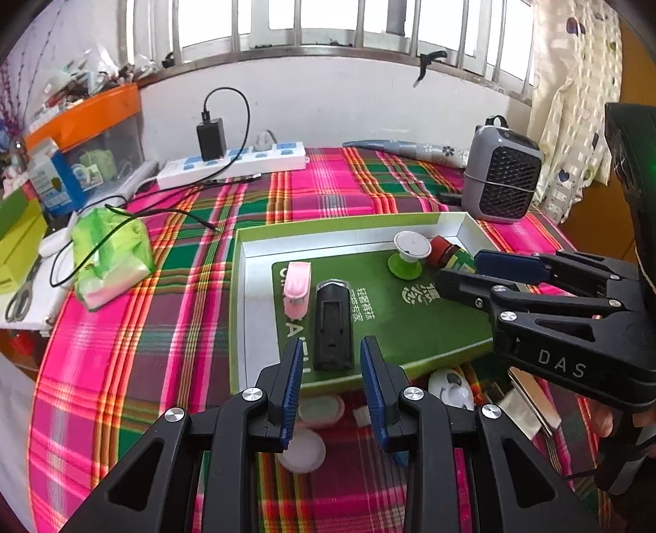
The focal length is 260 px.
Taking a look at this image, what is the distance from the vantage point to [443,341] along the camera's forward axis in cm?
18.6

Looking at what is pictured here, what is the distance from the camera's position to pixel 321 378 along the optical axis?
0.536ft

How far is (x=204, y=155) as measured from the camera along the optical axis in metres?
0.369

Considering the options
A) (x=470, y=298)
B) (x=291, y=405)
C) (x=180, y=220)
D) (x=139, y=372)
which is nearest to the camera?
(x=291, y=405)

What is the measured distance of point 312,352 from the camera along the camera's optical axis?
0.178 meters

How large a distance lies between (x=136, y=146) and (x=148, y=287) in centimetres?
48.4

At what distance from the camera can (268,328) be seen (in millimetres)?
191

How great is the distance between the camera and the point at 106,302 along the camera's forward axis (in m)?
0.193

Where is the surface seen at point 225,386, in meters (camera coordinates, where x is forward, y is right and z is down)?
(0.157, -0.071, 0.082)

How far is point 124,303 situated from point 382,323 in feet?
0.812

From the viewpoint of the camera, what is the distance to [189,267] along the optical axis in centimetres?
23.7

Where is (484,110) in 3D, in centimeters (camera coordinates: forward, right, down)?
(55.5, 45.2, -45.9)

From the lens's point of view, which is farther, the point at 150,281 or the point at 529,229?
the point at 529,229

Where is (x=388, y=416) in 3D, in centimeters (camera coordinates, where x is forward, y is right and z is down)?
(6.8, 1.8, 4.5)

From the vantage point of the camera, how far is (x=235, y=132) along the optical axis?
1.765ft

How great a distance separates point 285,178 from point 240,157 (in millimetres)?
90

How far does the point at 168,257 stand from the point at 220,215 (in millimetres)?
88

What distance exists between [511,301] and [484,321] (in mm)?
126

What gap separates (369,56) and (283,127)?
27.5 centimetres

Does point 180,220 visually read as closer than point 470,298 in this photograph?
No

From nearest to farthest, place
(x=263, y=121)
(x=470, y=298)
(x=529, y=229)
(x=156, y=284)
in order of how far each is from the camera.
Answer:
(x=470, y=298)
(x=156, y=284)
(x=529, y=229)
(x=263, y=121)

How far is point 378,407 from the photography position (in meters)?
0.071

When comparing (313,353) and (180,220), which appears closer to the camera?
(313,353)
